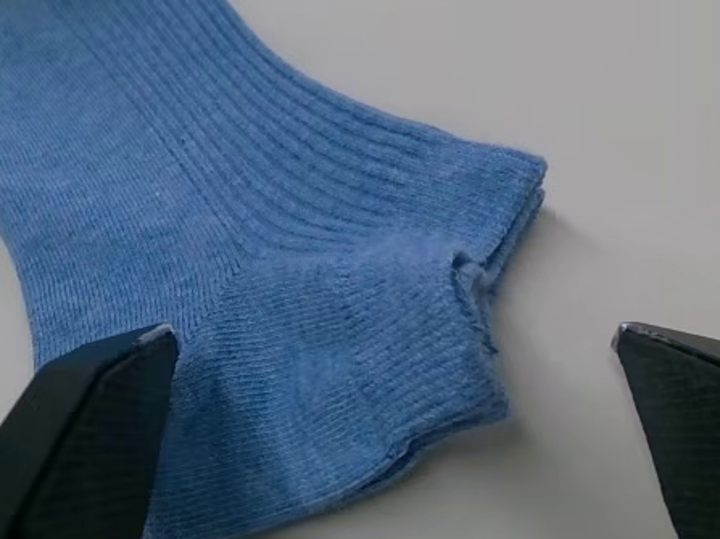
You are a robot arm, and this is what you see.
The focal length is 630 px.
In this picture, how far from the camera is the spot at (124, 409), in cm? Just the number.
8

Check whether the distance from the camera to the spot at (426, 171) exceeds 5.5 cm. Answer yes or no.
Yes.

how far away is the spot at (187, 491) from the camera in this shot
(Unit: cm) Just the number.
10

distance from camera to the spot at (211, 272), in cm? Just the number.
11

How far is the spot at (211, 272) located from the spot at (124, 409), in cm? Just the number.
4

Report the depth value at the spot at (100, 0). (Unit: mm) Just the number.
152

